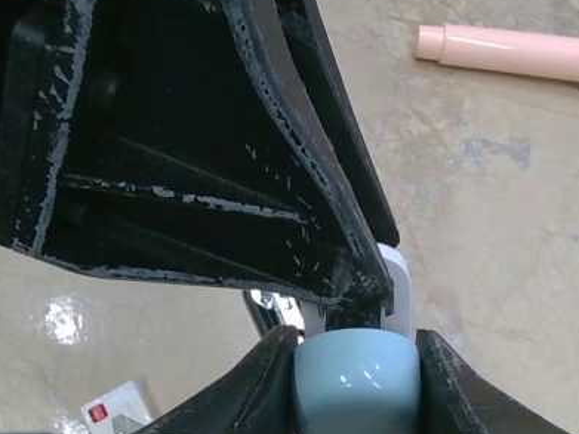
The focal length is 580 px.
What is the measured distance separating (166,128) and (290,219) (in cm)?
3.1

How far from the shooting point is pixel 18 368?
34.5 centimetres

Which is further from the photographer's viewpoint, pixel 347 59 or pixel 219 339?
pixel 347 59

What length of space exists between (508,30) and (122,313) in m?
0.36

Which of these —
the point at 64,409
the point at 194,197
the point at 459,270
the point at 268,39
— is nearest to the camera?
the point at 268,39

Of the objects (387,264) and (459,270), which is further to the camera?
(459,270)

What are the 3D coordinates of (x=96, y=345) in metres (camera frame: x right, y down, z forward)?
(-0.112, 0.076, 0.353)

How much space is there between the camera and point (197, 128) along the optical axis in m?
0.11

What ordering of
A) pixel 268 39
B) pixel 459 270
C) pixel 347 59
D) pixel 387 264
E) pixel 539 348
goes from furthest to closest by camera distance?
pixel 347 59
pixel 459 270
pixel 539 348
pixel 387 264
pixel 268 39

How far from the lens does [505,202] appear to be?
1.369 feet

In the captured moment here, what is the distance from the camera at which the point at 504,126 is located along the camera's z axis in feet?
1.49

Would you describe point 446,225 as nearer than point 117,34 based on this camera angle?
No

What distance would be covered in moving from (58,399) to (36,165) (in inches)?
10.80

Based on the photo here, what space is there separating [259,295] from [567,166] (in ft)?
0.86

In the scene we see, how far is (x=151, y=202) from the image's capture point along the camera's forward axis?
0.12m

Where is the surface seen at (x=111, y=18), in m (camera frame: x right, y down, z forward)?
(-0.026, -0.030, 0.094)

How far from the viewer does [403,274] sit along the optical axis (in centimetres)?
14.8

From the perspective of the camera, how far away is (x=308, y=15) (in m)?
0.13

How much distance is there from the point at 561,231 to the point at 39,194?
0.39 meters

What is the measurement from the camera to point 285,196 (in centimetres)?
12.0

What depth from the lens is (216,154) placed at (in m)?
0.11

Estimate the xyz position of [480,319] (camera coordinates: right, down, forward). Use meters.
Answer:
(0.126, 0.067, 0.370)

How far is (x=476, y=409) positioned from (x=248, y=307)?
0.945 ft
